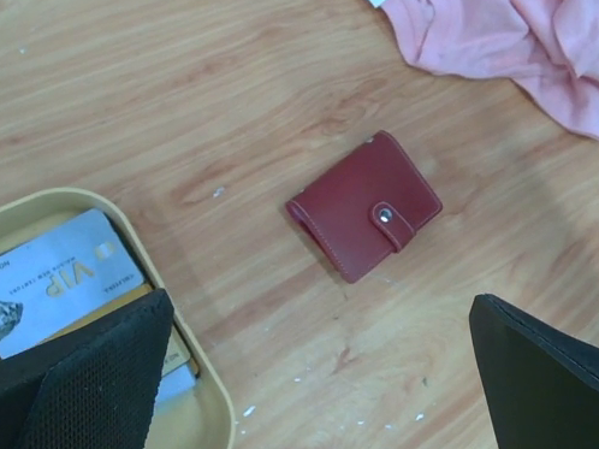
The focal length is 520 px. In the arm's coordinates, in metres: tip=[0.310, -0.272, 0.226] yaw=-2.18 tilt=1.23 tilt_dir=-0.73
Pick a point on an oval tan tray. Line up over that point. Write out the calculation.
Oval tan tray: pixel (191, 433)
Where the gripper would land: (223, 366)
Error right in the picture ≈ -0.017 m
Error up in the picture ≈ -0.042 m
Picture right, in the arm's axes = (cos(yaw), sin(yaw)) = (cos(-2.18), sin(-2.18)) = (-0.572, -0.820)
Picture up, in the arm's axes = (-sin(yaw), cos(yaw)) = (0.820, -0.572)
Move = error right * picture right + error up * picture up = -0.017 * (-0.572, -0.820) + (-0.042) * (0.820, -0.572) = (-0.025, 0.038) m
Target = tip + move = (0.310, -0.272) + (-0.025, 0.038) = (0.285, -0.234) m
Distance to move = sqrt((-0.025)^2 + 0.038^2) = 0.045 m
Lined up to begin with (within 0.02 m)? 0.045 >= 0.02, so no
